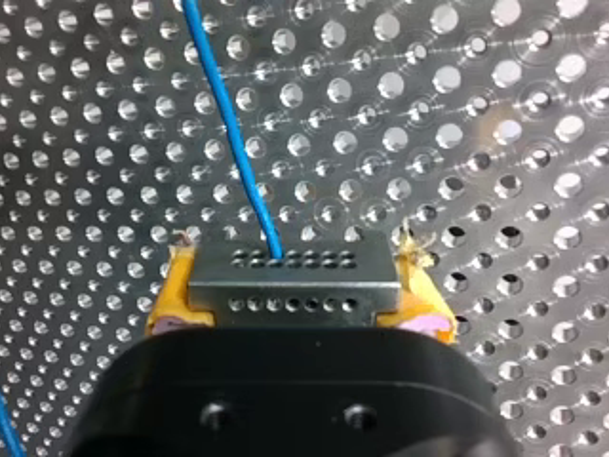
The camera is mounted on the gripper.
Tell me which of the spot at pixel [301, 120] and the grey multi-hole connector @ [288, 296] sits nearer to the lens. The grey multi-hole connector @ [288, 296].
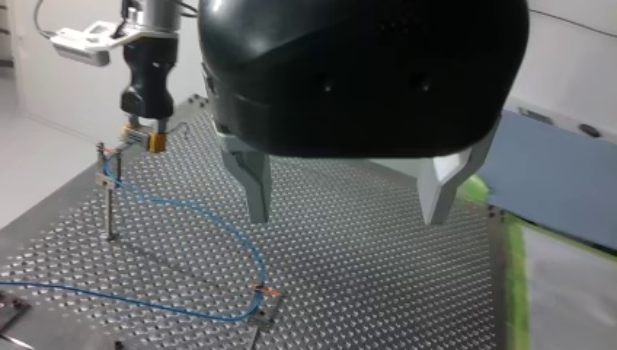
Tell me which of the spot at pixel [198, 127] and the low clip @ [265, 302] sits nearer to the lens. The low clip @ [265, 302].
